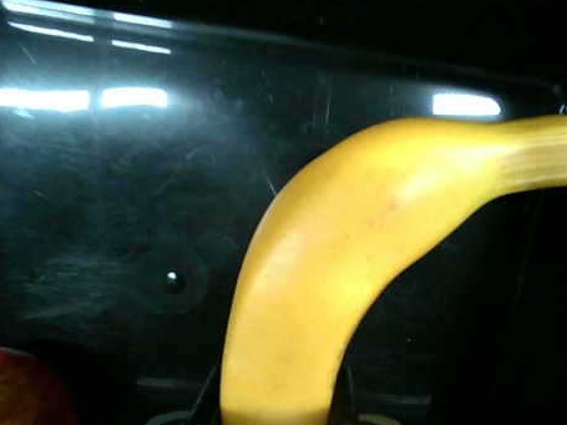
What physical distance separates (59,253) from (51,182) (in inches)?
1.24

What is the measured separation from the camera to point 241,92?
0.660 feet

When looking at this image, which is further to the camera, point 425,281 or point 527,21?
point 425,281

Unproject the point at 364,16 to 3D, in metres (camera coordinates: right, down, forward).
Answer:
(0.027, -0.065, 0.162)

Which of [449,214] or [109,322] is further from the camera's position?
[109,322]

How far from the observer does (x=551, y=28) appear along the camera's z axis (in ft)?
0.466

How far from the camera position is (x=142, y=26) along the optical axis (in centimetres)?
20.2

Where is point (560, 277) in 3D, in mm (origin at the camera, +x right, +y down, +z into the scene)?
(106, 25, 178)

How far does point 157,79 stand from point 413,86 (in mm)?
105

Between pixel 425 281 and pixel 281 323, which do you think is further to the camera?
pixel 425 281

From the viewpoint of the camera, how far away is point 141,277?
21.6 centimetres

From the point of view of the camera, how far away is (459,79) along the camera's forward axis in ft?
0.630

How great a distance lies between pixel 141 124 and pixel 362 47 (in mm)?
96

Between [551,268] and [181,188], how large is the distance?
0.154 meters

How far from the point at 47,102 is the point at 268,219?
131 mm

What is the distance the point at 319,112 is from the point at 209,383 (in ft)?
0.370

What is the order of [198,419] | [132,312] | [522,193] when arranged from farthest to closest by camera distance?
1. [132,312]
2. [522,193]
3. [198,419]

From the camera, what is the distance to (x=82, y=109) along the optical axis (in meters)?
0.209

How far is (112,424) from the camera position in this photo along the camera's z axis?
0.226 meters

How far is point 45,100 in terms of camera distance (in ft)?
0.690

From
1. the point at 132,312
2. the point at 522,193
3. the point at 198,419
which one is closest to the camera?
the point at 198,419

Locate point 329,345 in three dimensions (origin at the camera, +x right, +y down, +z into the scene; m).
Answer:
(0.013, 0.037, 0.131)

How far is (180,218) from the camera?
0.211m
